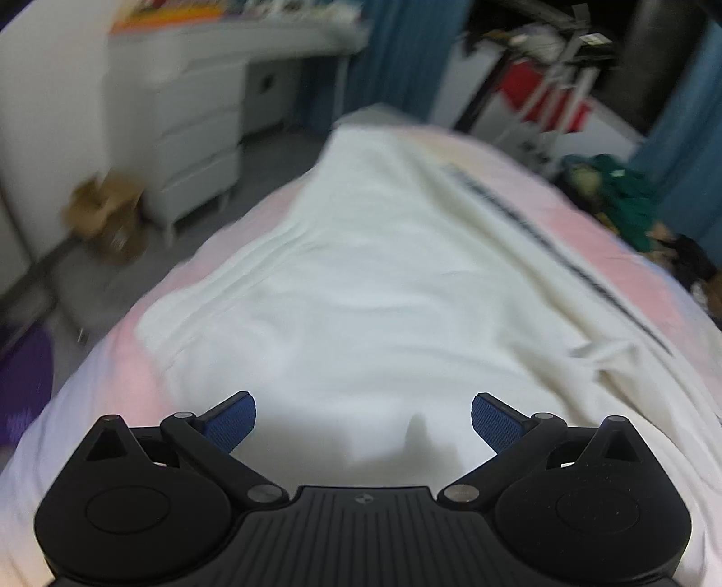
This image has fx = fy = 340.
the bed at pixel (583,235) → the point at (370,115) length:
103 centimetres
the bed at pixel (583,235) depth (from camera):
55 centimetres
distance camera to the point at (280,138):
178 centimetres
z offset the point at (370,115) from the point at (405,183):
86 centimetres
